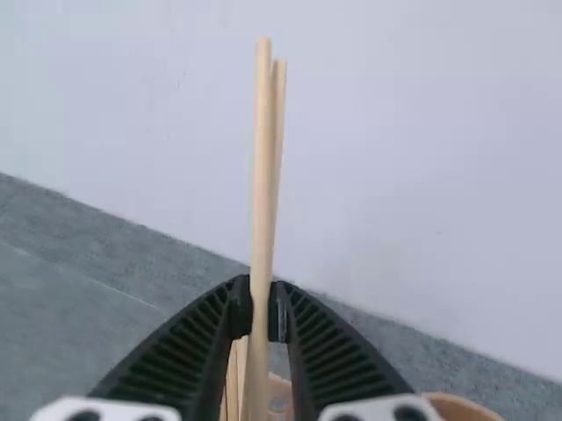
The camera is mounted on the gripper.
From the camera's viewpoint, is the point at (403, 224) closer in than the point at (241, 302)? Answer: No
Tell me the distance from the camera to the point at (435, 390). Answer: 38.2 cm
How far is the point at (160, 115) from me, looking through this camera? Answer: 37.7 cm
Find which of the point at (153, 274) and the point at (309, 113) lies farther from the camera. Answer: The point at (153, 274)
